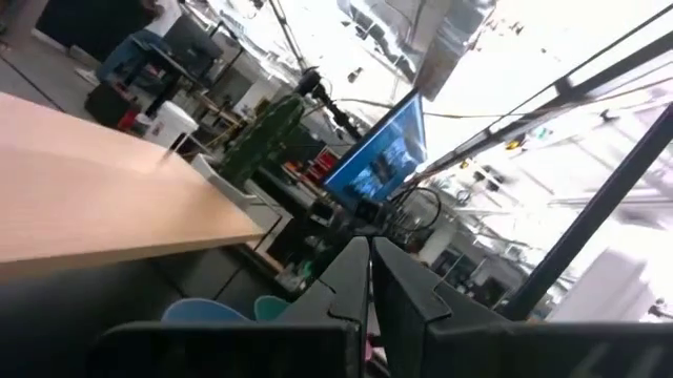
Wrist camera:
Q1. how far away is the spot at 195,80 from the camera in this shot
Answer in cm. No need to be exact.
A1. Approximately 443 centimeters.

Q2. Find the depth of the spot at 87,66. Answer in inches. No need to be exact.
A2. Approximately 179 inches.

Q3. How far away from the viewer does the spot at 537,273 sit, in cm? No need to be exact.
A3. Close to 71 centimeters.

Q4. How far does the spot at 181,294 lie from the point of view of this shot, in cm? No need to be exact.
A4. Roughly 49 centimeters from the viewpoint.

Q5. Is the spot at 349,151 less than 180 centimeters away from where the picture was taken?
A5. Yes

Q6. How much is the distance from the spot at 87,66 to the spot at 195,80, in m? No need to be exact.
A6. 1.54 meters

